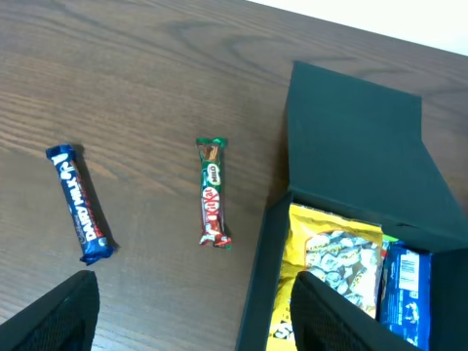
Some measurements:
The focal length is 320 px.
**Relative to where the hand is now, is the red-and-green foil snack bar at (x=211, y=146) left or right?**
Right.

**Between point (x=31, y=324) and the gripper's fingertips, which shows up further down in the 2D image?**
Point (x=31, y=324).

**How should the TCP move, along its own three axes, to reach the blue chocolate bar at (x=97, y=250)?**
Left 101 mm; down 148 mm; forward 197 mm.

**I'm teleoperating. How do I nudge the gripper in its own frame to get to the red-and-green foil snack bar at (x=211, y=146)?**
Right 22 mm; down 66 mm; forward 291 mm.

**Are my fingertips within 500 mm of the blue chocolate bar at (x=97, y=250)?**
Yes.

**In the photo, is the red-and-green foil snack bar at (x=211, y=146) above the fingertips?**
Yes.

